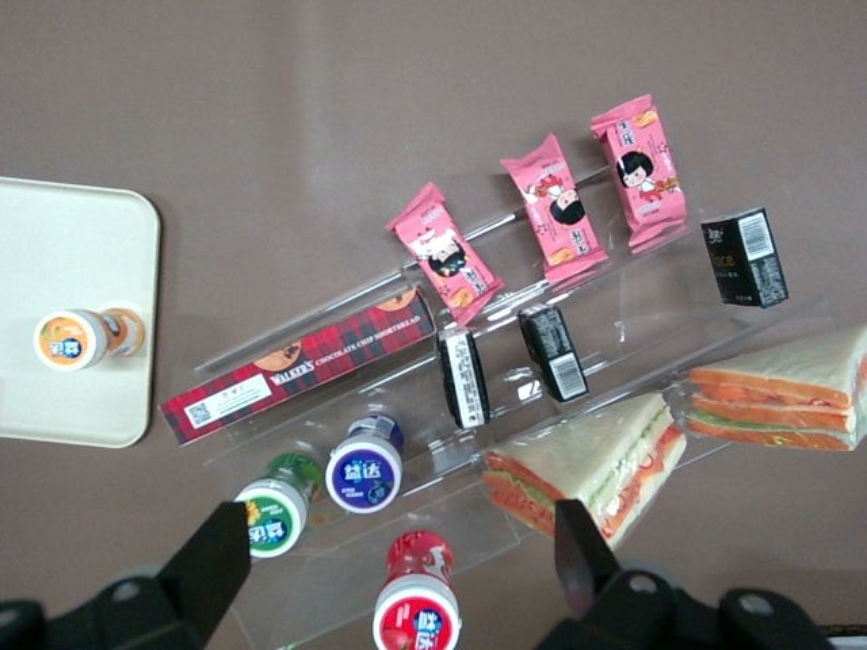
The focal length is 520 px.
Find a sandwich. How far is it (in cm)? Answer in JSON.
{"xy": [585, 467], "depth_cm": 32.0}
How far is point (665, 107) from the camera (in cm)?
52.1
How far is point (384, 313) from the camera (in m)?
0.422
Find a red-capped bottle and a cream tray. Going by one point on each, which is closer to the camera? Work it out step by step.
Red-capped bottle: at (417, 610), depth: about 33.4 cm
Cream tray: at (75, 232), depth: about 52.4 cm
Depths: 33.4 < 52.4
Closer to the camera: red-capped bottle
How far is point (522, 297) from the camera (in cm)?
51.7
